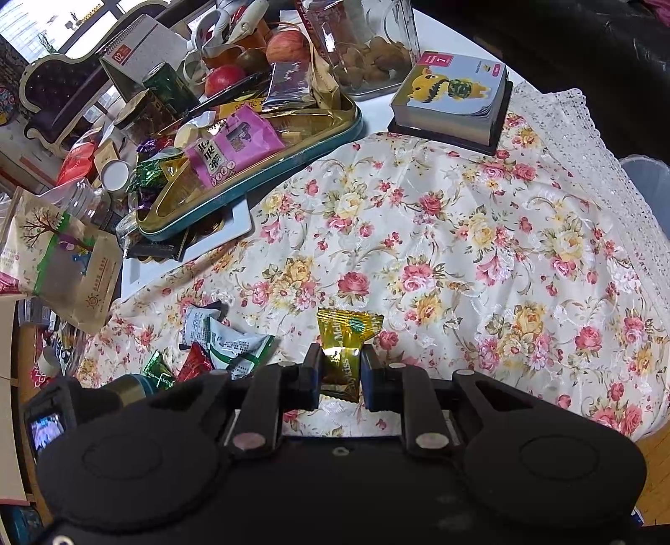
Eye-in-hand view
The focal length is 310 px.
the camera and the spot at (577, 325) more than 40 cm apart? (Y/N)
N.
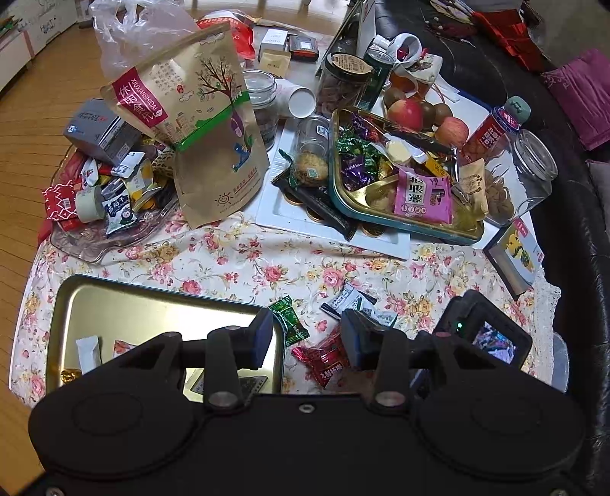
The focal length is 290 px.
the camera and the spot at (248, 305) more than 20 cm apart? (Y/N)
Y.
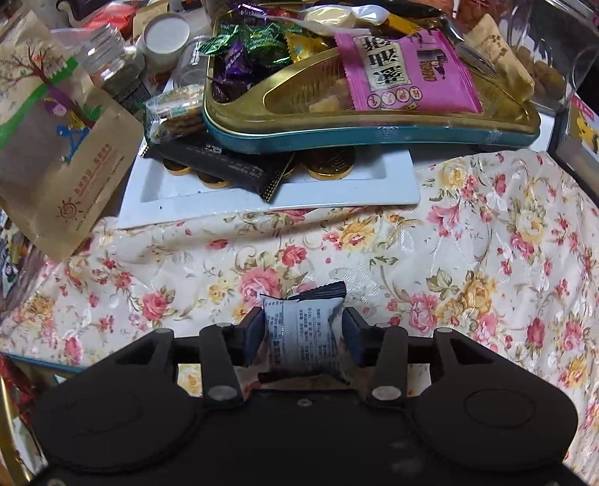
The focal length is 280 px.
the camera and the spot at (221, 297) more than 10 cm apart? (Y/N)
Y.
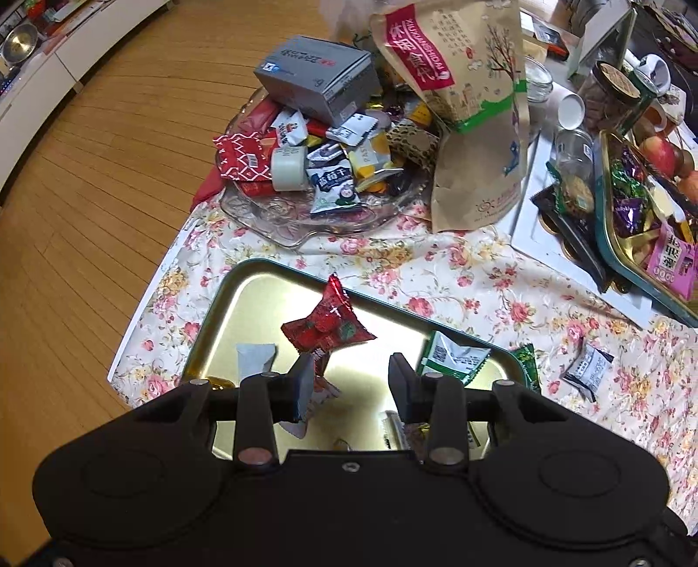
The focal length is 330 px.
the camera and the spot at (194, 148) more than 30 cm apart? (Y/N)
Y.
